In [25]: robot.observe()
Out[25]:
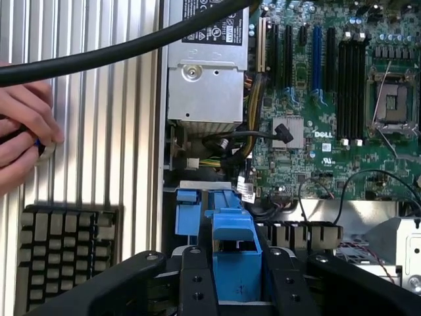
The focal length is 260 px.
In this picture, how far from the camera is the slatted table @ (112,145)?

38.0 cm

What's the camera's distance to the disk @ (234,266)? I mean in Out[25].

11.2 cm

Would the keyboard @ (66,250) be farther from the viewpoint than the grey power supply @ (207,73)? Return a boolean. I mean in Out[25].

true

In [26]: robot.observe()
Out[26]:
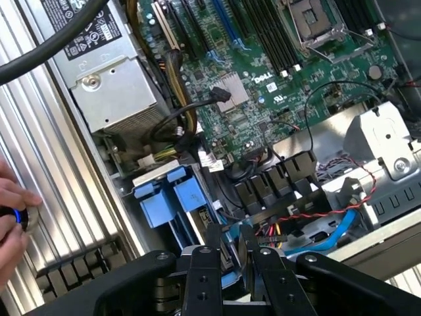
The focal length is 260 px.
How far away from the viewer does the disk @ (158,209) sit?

23.3 cm

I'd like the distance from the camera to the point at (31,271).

38.9 cm

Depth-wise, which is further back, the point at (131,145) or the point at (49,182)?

the point at (49,182)

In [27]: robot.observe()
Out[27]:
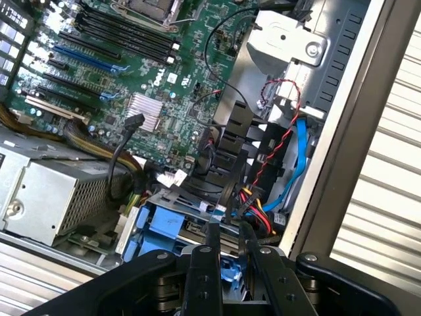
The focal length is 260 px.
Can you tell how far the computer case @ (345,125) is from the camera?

22.3 cm

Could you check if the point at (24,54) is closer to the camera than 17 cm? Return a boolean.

false

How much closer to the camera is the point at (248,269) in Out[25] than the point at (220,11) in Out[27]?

26.5 cm

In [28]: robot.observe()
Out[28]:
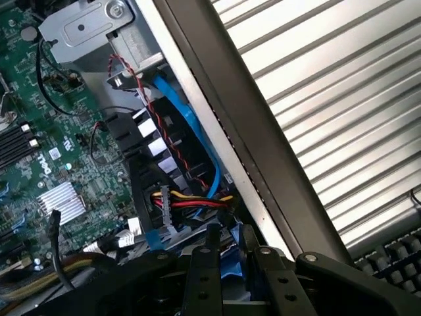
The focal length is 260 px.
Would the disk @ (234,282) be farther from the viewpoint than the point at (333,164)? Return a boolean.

false

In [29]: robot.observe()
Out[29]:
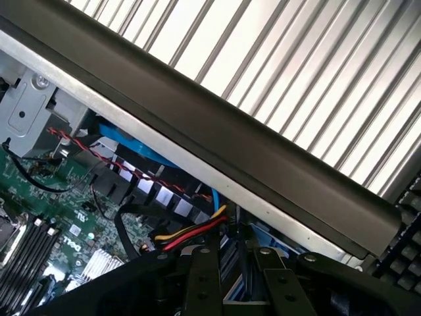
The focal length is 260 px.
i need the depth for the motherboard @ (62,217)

33.4 cm

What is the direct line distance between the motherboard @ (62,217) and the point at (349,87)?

40.1 cm

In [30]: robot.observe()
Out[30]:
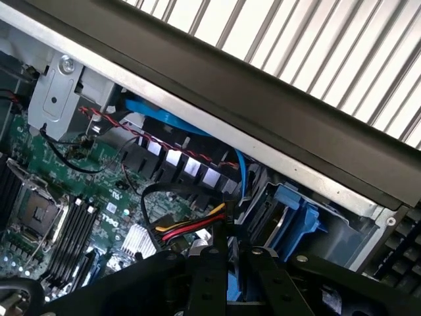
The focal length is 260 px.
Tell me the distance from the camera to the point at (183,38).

16.1 cm

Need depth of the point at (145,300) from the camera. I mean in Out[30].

9.0 cm

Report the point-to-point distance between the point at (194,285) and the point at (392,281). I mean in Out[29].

30.1 cm

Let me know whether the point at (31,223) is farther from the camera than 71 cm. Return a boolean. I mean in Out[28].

false

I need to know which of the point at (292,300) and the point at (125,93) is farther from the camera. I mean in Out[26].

the point at (125,93)

